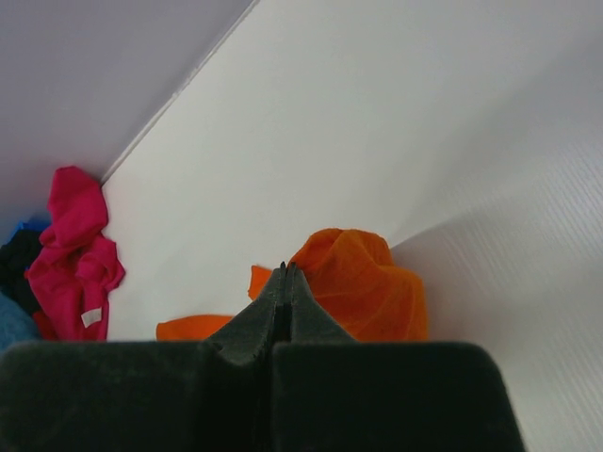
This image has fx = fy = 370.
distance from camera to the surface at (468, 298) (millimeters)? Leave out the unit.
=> 306
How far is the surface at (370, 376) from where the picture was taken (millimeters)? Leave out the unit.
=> 32
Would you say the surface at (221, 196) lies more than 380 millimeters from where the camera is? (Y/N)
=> Y
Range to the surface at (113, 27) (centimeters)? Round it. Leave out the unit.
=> 46
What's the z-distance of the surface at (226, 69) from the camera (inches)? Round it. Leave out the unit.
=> 20
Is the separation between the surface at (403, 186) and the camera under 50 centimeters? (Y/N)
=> Y
